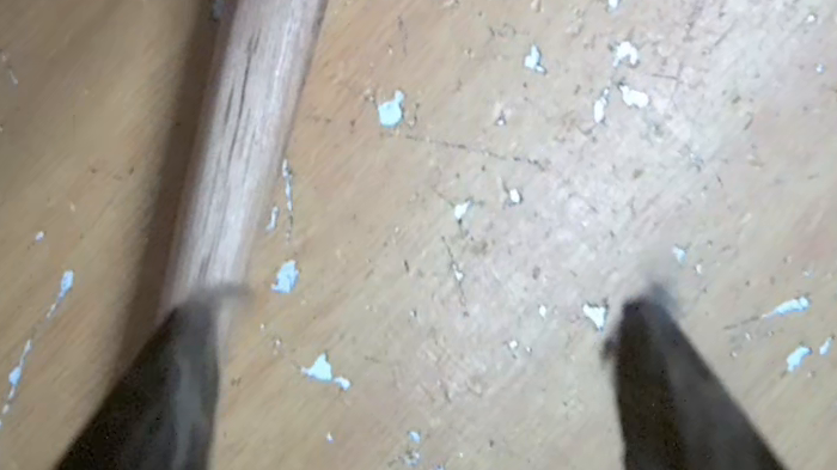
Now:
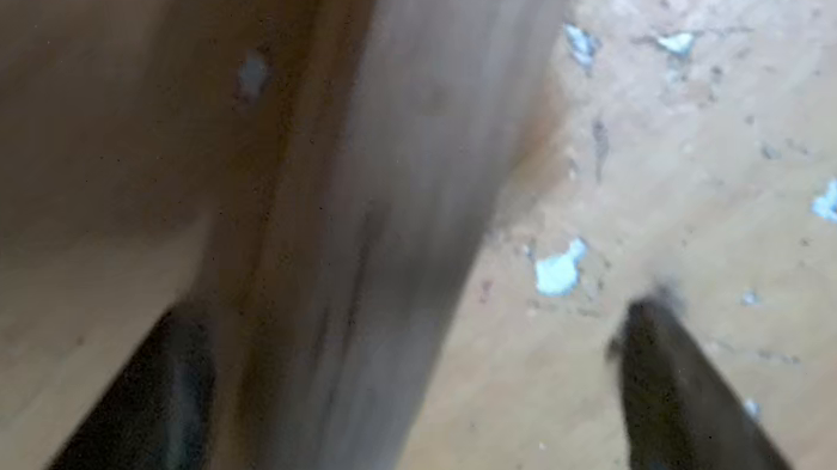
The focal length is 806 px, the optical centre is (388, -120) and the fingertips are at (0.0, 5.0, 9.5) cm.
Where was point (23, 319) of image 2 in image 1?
[101, 158]
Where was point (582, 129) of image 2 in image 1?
[392, 25]
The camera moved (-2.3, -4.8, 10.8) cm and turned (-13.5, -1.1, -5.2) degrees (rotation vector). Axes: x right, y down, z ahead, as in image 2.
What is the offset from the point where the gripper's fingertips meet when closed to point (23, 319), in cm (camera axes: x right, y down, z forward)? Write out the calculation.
In image 1: (101, 158)
Lens distortion: small
With the camera's turn undone = (101, 158) rotated by (13.5, 1.1, 5.2) degrees = (117, -67)
Disparity in y = -67 - 319 = -386 px
Pixels from centre = -67 - (-120) = 53 px
Depth = (focal length × move down - pixels from centre × move ahead) / disparity = (806 × (-4.8) - 53 × 10.8) / (-386) = (-3868.8 - 572.4) / (-386) = -4441.2 / (-386) = 11.5 cm
Right of the camera ≈ -5.2 cm
Down from the camera ≈ 5.9 cm
Offset = (right, down, depth) - fingertips = (-5.2, 5.9, 11.5) - (0.0, 5.0, 9.5) = (-5.2, 0.9, 2.0) cm
Between the fingers? no
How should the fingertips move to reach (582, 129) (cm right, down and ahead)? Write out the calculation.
In image 1: (392, 25)
Lens distortion: small
With the camera's turn undone = (392, 25) rotated by (13.5, 1.1, 5.2) degrees = (403, -166)
Disparity in y = -166 - 129 = -295 px
Pixels from centre = -166 - (-120) = -46 px
Depth = (focal length × move down - pixels from centre × move ahead) / disparity = (806 × (-4.8) - (-46) × 10.8) / (-295) = (-3868.8 - (-496.8)) / (-295) = -3372 / (-295) = 11.4 cm
Right of the camera ≈ 2.7 cm
Down from the camera ≈ 3.3 cm
Offset = (right, down, depth) - fingertips = (2.7, 3.3, 11.4) - (0.0, 5.0, 9.5) = (2.7, -1.7, 1.9) cm
Between the fingers? no
